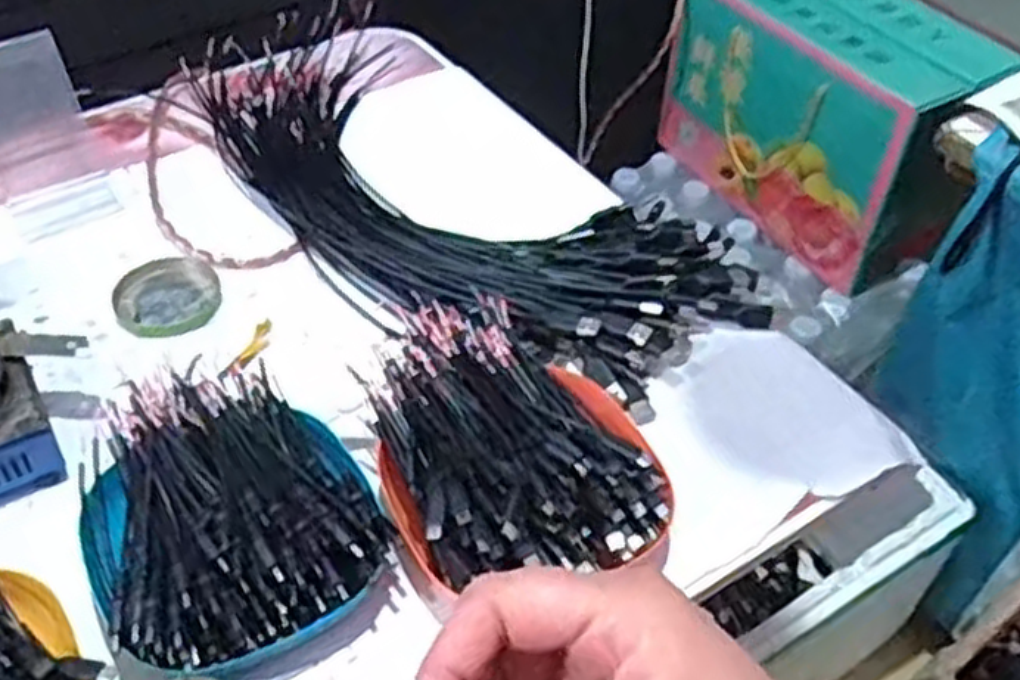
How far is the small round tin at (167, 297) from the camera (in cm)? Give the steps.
Opposite edges: (111, 297), (222, 297)
Real size ≈ 7.2 cm
Size in pixels = 222 − 111 = 111 px
Focal length ≈ 1020 px
Distance from the camera = focal length × real size / size in pixels = 1020 × 7.2 / 111 = 66.2 cm
